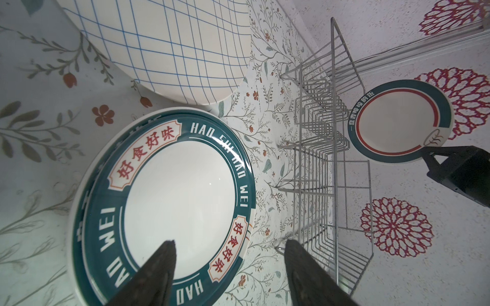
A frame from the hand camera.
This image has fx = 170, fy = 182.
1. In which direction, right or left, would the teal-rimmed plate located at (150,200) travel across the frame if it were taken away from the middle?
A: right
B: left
B
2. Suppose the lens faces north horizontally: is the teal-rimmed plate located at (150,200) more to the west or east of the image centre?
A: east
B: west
B
